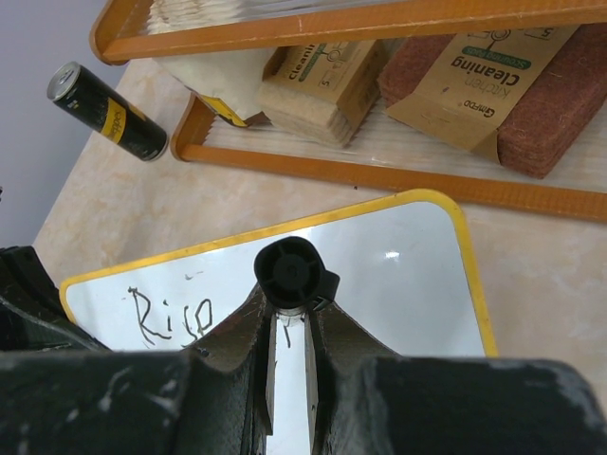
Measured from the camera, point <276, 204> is 41 centimetres away.
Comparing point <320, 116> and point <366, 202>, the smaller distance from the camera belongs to point <366, 202>.
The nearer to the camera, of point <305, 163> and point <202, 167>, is point <305, 163>.
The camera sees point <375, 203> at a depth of 18 centimetres.
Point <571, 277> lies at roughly 26 centimetres from the camera.
